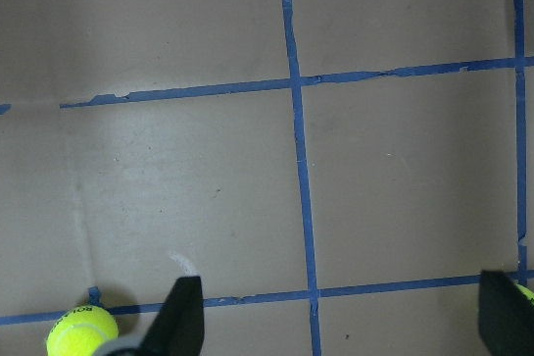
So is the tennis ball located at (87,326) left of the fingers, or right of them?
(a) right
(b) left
(b) left
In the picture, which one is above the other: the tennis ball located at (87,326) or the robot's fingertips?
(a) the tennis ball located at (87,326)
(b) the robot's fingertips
(b) the robot's fingertips
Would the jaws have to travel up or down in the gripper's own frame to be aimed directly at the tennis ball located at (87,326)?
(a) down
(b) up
(a) down
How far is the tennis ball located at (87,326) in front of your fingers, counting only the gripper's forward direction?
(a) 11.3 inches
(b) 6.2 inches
(a) 11.3 inches
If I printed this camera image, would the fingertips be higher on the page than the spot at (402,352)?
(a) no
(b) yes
(b) yes
